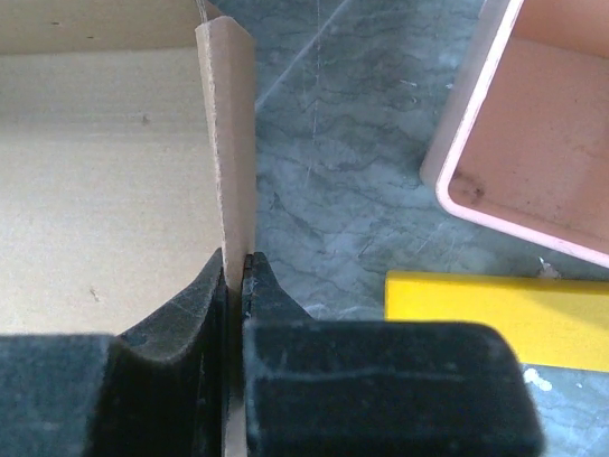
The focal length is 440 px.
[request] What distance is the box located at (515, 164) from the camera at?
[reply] 16.1 centimeters
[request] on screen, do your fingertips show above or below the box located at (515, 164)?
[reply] below
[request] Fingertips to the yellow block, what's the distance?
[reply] 10.9 centimeters
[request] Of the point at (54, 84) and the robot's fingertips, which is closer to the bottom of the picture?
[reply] the robot's fingertips
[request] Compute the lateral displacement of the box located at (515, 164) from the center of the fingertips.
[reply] 9.7 centimeters to the right
